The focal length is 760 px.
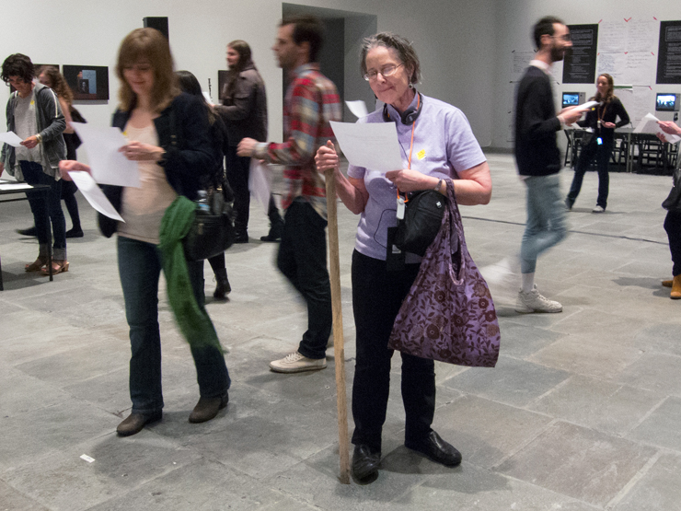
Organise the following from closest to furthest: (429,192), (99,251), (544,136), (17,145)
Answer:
(429,192) < (544,136) < (17,145) < (99,251)

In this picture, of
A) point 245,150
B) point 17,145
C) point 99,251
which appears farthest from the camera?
point 99,251

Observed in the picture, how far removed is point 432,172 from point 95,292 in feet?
11.0

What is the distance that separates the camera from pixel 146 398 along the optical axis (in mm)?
2968

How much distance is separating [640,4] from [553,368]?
495 inches

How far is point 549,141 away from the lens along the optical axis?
4.12m

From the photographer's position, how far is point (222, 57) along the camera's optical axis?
11.3m

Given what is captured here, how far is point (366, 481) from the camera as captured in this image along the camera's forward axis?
253 centimetres

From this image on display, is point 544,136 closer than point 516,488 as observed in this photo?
No

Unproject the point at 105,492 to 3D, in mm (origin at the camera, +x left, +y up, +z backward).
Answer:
(763, -768, -2513)

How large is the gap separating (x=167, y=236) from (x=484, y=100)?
14834 mm

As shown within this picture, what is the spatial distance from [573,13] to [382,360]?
46.6 feet

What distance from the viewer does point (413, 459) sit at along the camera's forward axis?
8.84ft

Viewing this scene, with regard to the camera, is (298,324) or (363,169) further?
(298,324)

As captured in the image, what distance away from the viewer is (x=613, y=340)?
4.03m

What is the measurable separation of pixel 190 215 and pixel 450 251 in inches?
37.2

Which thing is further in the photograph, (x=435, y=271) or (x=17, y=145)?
(x=17, y=145)

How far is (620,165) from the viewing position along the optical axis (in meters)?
13.6

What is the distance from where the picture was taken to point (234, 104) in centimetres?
583

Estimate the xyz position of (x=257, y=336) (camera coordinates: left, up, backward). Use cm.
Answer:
(45, -44, -413)

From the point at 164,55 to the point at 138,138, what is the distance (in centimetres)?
31

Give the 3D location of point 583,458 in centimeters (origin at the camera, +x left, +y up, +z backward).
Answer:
(-87, -72, -270)

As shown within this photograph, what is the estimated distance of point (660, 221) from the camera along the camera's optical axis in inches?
310
